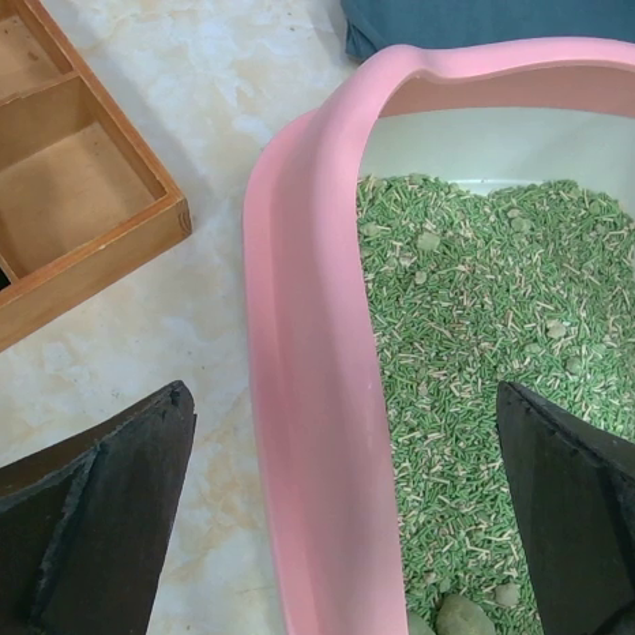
> How far is the green litter near column 499, row 327 from my fingertips?
Roughly 17.1 centimetres.
> how far the wooden tray near column 49, row 191 from gripper fingers
Roughly 24.2 centimetres.
